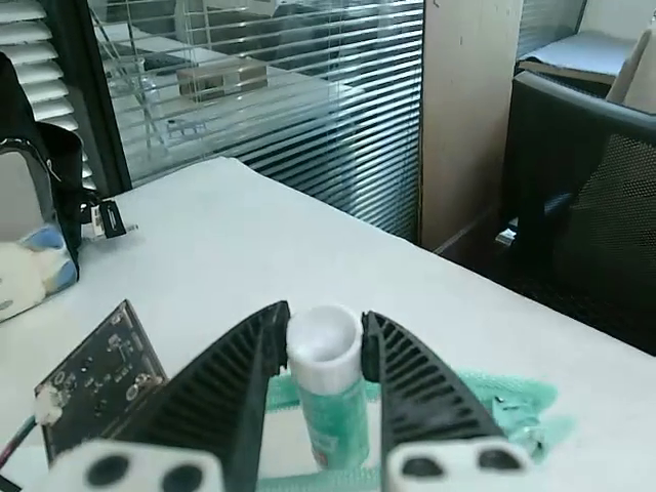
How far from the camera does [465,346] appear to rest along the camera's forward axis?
42.0 cm

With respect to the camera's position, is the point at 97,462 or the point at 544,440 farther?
the point at 544,440

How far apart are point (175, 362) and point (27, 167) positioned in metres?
0.213

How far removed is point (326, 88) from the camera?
36.43 inches

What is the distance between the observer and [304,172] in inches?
37.72

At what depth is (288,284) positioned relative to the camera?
1.606 ft

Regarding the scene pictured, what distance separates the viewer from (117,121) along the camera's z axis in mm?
648

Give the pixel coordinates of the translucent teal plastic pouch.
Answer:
[501,395]

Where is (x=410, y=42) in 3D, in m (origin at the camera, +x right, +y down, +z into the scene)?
(0.198, -0.443, 1.048)

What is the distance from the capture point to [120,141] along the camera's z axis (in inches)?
24.59

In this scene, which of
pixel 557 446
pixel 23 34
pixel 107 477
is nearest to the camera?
pixel 107 477

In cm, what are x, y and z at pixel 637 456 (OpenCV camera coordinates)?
(23.0, 15.9, 33.8)

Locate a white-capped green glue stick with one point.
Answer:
[330, 410]

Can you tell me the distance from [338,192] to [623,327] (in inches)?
23.91

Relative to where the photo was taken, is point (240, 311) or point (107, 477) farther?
point (240, 311)

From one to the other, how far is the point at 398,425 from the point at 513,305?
1.350ft

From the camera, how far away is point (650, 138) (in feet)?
1.763

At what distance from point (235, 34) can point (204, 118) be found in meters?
0.140

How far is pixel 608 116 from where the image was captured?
57.5 cm
